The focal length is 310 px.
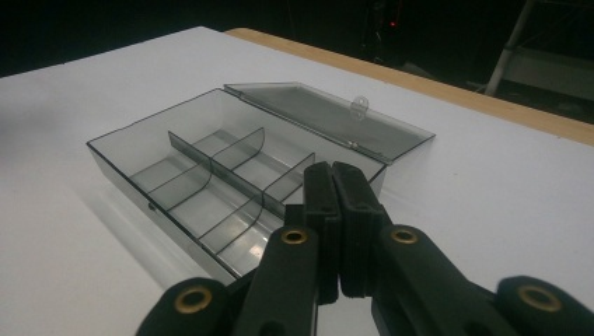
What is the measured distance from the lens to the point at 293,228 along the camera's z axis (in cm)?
7.3

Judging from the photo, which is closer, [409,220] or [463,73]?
[409,220]

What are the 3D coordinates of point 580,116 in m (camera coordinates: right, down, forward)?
(1.292, -0.232, 1.377)

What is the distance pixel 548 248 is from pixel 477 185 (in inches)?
2.68

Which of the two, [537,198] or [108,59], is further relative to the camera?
[108,59]

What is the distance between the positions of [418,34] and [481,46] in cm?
43.1

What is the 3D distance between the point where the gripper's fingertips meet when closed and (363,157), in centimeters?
11.4

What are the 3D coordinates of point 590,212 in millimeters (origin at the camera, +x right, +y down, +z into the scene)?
(234, 35, 242)

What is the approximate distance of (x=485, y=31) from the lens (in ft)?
5.129

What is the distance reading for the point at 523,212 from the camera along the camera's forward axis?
0.240 meters

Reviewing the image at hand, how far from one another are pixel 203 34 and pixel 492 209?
55.3cm

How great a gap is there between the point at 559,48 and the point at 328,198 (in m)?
2.046

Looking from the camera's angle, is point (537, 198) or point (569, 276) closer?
point (569, 276)

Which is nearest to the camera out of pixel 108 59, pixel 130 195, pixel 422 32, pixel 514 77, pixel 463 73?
pixel 130 195

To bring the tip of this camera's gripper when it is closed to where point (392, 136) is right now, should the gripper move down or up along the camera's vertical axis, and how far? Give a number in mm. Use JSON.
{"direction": "up", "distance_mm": 37}

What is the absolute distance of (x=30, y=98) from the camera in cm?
36.9

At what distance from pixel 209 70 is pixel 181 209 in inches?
10.98

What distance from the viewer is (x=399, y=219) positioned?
0.232m

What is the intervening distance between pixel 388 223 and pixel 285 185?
0.534 feet

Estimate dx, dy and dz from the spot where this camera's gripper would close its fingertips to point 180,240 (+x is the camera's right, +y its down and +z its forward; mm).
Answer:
(-80, 38, 74)

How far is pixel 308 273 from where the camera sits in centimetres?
5.8

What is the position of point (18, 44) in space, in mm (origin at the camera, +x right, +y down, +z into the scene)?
(-580, -259, 634)

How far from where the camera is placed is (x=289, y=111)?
0.276 metres

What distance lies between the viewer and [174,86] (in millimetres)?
404

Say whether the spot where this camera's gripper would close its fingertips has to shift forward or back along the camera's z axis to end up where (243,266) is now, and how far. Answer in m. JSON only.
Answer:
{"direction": "forward", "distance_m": 0.084}

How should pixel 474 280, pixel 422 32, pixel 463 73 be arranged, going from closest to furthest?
pixel 474 280, pixel 463 73, pixel 422 32

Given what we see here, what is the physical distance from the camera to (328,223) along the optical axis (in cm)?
7.2
